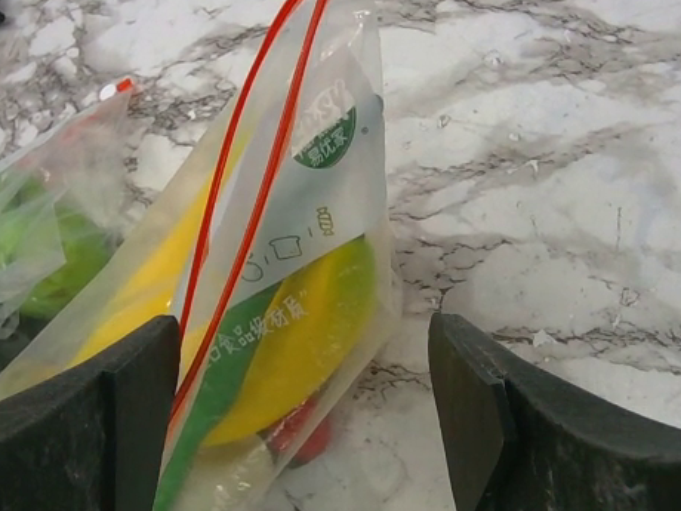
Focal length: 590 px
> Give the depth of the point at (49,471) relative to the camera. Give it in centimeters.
7.7
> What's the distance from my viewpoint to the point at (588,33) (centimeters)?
31.4
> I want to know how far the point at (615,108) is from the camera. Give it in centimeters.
29.7
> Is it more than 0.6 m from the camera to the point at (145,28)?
No
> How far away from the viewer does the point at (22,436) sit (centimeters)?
7.4
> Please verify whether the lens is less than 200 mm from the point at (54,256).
No
